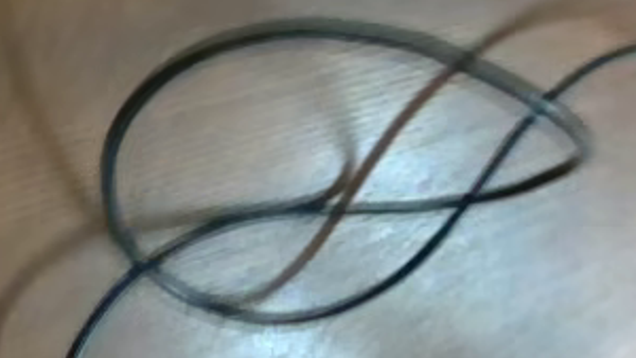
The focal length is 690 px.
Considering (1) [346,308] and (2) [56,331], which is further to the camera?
(1) [346,308]

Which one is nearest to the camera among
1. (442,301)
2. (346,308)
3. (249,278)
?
(249,278)

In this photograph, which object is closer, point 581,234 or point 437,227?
point 437,227

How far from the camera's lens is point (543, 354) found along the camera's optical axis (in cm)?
27.5

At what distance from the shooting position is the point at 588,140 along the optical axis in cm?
24.7

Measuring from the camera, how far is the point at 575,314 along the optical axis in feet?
0.907

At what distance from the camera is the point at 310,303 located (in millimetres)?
204

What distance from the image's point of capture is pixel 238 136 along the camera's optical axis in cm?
17.5

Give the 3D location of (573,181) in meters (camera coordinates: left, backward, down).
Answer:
(-0.088, -0.250, 0.001)

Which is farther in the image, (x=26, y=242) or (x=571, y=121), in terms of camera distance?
(x=571, y=121)

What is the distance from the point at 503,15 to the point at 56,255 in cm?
14.2

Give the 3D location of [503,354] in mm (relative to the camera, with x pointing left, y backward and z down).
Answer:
(-69, -261, 66)

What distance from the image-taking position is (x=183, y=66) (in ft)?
0.531

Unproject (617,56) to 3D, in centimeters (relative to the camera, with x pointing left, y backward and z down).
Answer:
(-9.8, -24.1, -4.0)

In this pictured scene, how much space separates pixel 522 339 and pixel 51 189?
0.186m

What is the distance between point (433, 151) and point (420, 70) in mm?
26

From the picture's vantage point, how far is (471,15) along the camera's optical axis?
20.3 centimetres

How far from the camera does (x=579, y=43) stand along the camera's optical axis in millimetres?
230

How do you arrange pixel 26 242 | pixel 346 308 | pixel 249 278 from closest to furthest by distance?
pixel 26 242
pixel 249 278
pixel 346 308

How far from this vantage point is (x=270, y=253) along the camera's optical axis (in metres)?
0.191

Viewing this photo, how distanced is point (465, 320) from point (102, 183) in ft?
0.461

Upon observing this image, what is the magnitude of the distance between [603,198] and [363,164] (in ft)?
0.363

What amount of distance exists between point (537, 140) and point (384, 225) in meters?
0.062
